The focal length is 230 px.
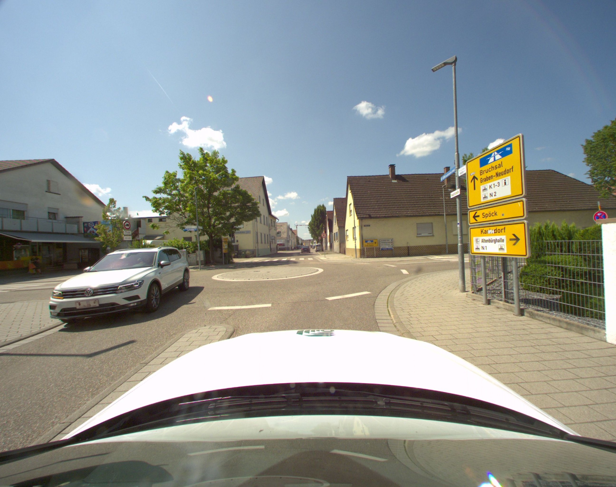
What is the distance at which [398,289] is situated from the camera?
717cm

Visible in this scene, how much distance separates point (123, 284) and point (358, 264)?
42.9 ft

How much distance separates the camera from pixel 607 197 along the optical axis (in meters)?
23.7

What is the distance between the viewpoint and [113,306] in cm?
520

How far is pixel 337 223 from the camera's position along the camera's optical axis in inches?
1487

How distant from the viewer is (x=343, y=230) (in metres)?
35.8

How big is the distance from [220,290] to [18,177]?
24814 millimetres

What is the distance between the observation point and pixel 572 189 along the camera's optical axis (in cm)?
2445

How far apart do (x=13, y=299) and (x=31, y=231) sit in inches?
605

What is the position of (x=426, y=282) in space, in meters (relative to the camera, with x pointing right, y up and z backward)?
(3.94, -1.39, -7.94)

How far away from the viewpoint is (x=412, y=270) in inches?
456

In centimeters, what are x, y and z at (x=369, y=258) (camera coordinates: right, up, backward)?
(522, -147, -2100)

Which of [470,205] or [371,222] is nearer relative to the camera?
[470,205]

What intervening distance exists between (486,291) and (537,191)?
27.5 m

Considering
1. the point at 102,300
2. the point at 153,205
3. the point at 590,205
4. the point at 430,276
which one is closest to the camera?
the point at 102,300

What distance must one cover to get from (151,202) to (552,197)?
126 ft

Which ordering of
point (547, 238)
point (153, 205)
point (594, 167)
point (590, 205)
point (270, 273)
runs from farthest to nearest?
point (590, 205), point (594, 167), point (153, 205), point (270, 273), point (547, 238)

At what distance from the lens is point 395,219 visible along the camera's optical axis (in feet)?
72.9

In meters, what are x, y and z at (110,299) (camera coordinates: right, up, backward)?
(-4.47, -1.25, -5.11)

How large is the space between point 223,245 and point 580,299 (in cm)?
2186

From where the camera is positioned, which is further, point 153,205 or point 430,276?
point 153,205

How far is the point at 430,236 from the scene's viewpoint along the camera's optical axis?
73.1 ft

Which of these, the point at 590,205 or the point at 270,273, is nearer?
the point at 270,273
